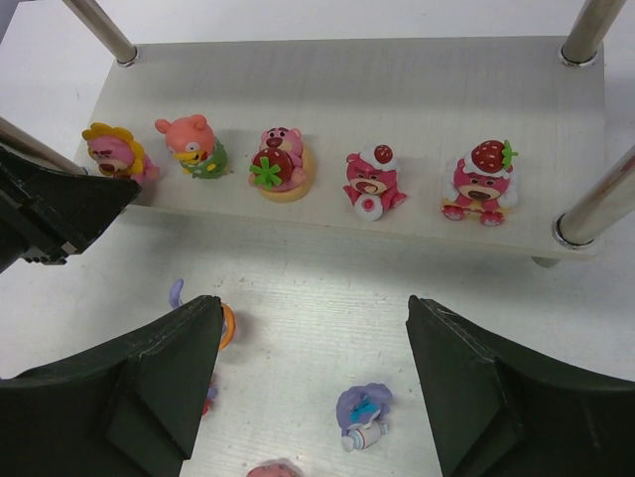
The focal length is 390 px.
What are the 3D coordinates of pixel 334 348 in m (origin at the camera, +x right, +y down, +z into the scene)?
(0.018, 0.103, 0.361)

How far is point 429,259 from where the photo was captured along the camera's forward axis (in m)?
0.367

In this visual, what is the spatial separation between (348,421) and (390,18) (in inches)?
17.21

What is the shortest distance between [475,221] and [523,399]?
0.254 metres

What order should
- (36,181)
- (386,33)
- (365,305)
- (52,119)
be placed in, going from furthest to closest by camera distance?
(52,119) → (386,33) → (365,305) → (36,181)

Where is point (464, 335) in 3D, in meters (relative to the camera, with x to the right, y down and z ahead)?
(0.038, 0.025, 0.098)

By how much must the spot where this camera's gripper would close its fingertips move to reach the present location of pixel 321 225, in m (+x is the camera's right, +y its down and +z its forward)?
(0.008, -0.029, 0.181)

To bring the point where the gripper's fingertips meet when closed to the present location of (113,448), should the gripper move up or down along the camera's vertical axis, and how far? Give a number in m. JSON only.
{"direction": "down", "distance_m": 0.020}

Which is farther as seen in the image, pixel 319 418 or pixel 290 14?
pixel 290 14

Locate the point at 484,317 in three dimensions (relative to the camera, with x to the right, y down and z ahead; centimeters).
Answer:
(14.9, 7.1, 34.1)

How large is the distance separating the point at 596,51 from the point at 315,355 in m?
0.348

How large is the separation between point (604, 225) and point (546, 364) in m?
0.210

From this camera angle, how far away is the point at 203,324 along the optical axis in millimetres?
127

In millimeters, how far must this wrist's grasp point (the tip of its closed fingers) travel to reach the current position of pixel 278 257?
254

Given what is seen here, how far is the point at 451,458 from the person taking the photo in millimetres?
101

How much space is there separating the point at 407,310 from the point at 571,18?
35.8 centimetres

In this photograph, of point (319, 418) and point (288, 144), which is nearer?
point (288, 144)

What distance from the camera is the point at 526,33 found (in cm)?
41.7

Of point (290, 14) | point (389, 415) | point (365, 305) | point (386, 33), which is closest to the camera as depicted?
point (389, 415)

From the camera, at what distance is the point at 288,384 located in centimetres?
35.9

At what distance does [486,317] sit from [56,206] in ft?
1.195

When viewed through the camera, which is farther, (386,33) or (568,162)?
(386,33)

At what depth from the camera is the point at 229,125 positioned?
0.383 meters

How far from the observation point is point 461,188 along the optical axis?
26.8 centimetres

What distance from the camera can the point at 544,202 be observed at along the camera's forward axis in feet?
0.973

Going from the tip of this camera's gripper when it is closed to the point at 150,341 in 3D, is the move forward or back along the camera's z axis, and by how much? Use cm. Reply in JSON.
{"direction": "back", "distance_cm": 5.6}

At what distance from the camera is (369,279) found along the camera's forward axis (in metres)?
0.373
